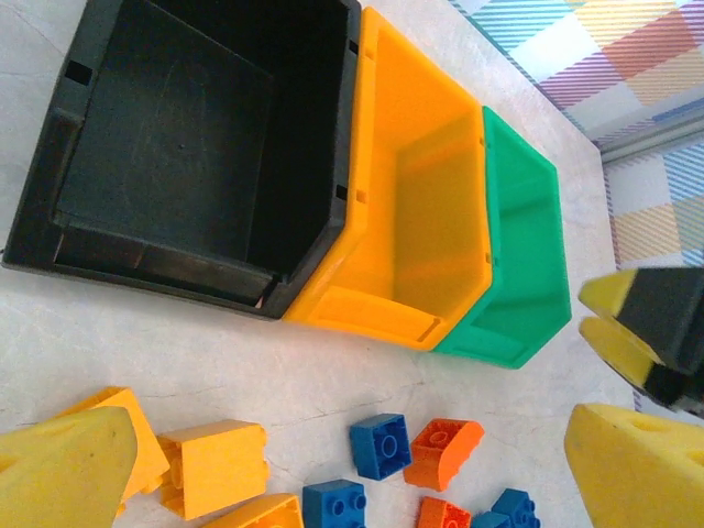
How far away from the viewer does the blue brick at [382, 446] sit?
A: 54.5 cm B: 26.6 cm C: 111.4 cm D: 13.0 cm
B: 26.6 cm
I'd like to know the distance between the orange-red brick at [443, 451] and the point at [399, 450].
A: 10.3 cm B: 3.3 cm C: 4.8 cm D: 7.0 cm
B: 3.3 cm
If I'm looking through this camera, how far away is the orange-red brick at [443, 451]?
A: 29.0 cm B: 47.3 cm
A: 29.0 cm
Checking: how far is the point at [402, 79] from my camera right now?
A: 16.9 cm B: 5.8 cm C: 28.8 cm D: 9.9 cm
C: 28.8 cm
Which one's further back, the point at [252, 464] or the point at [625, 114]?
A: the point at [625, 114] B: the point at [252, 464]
A: the point at [625, 114]
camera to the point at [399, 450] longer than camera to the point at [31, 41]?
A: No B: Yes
B: Yes
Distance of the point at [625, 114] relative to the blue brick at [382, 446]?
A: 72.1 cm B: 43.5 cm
A: 72.1 cm
